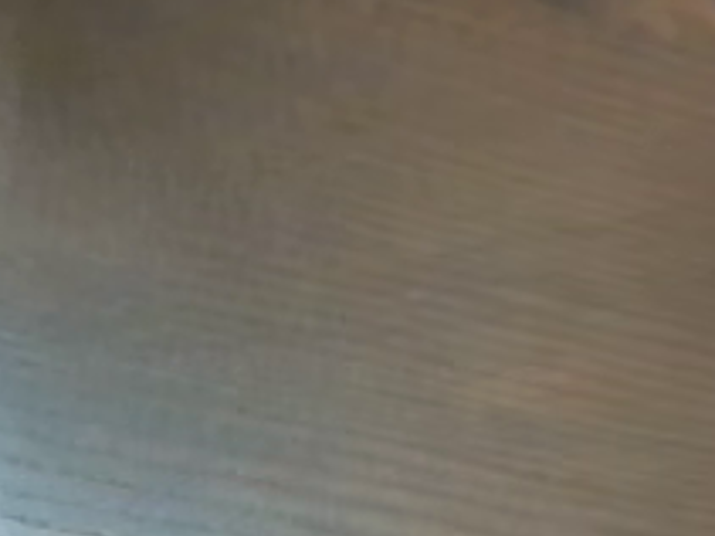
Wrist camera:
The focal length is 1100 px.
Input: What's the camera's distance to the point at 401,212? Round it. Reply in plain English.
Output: That's 0.29 metres.
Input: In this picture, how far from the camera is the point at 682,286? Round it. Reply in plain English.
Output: Close to 0.32 metres.
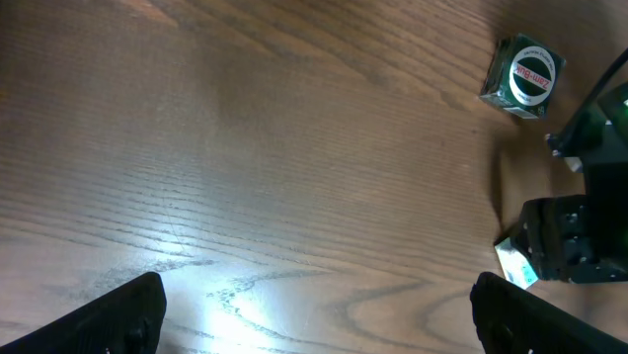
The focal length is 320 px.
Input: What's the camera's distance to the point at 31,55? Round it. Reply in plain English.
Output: That's 0.23 metres.
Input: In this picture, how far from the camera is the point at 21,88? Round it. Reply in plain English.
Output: Close to 0.23 metres.
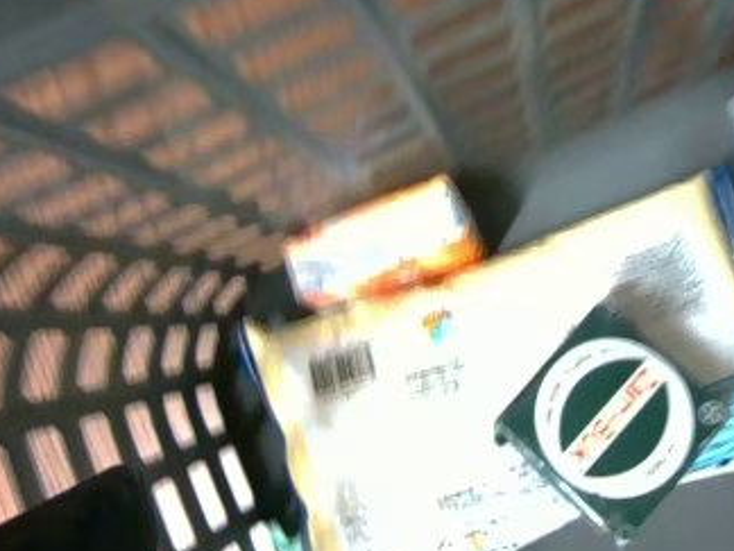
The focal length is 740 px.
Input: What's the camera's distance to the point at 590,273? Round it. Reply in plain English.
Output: That's 0.29 metres.
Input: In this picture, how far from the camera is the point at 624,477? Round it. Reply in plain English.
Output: Close to 0.26 metres.
